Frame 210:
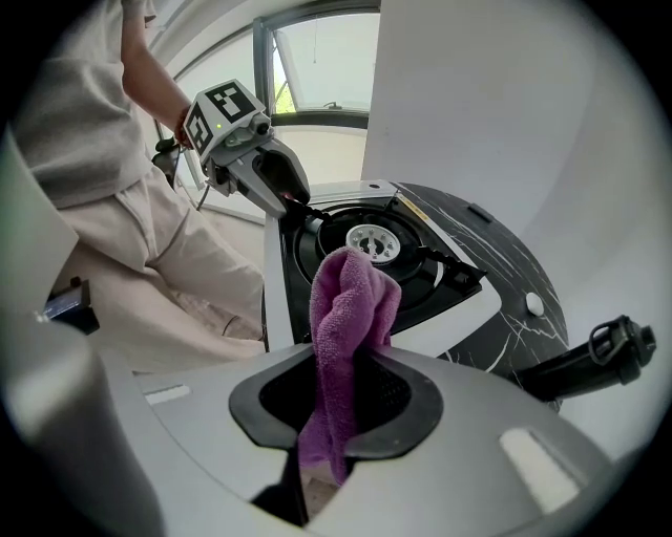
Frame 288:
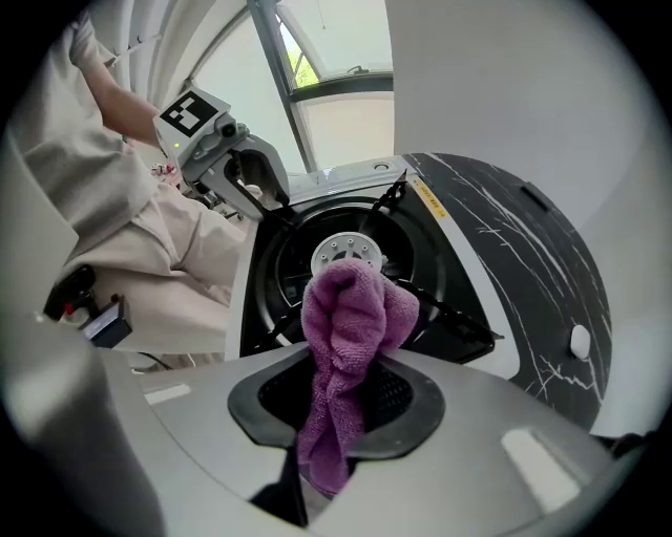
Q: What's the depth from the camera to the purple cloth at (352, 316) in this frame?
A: approx. 8.4 centimeters
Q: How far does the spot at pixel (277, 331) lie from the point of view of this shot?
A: approx. 11.2 centimeters
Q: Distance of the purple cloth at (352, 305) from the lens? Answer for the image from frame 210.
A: approx. 8.6 centimeters
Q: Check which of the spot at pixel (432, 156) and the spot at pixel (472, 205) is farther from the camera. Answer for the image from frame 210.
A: the spot at pixel (432, 156)
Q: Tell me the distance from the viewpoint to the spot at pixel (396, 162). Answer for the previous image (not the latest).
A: approx. 69.3 centimeters
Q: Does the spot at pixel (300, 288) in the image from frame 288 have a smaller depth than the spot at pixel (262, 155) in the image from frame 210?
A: yes
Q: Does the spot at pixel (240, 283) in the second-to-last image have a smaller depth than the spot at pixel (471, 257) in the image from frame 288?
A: no
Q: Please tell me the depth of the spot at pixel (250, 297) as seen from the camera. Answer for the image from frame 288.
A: approx. 15.0 centimeters
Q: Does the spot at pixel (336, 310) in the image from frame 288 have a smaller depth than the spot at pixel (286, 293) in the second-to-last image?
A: yes
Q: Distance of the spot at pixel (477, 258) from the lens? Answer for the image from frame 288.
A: approx. 12.4 centimeters
